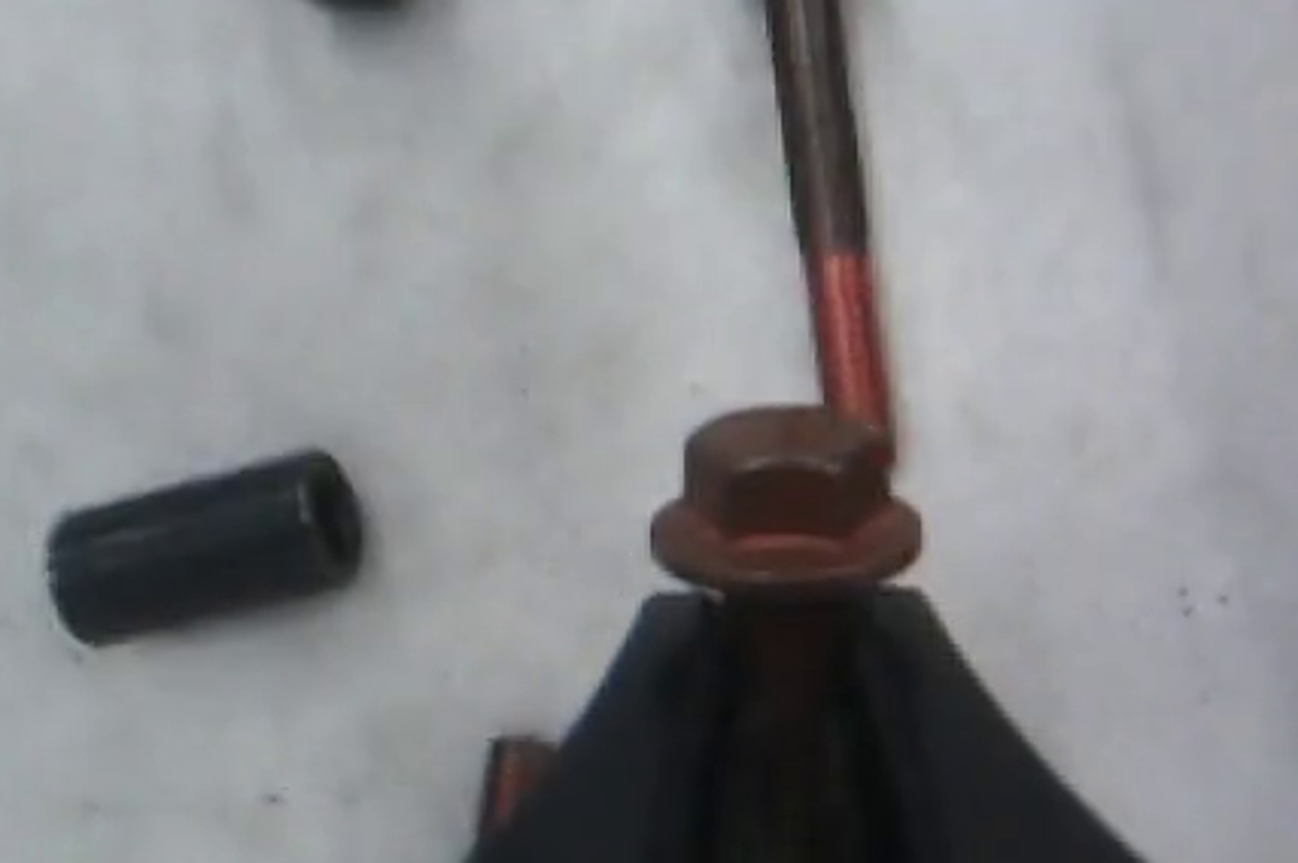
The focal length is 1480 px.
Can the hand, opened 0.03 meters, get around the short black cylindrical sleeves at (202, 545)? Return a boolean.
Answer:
true
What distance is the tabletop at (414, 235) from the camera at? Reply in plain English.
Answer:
Approximately 0.205 meters.
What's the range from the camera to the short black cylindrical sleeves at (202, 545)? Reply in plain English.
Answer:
Around 0.189 meters.
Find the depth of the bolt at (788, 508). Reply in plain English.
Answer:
It's 0.102 meters away.
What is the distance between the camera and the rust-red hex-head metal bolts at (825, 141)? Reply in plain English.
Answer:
It's about 0.191 meters away.
